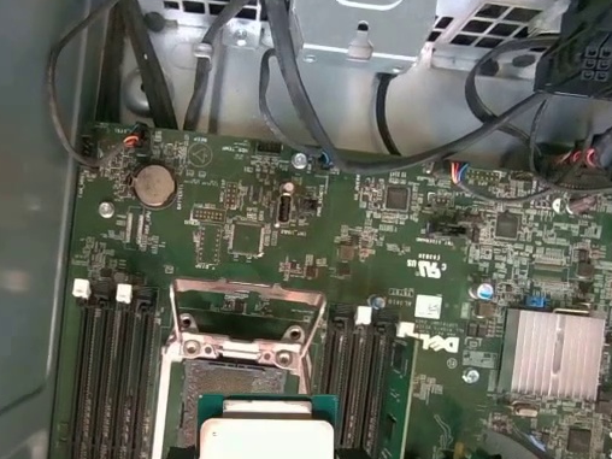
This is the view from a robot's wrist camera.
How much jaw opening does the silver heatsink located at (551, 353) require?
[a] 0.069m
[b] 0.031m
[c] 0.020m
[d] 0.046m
d
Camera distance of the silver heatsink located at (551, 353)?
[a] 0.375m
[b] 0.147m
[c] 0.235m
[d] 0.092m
c
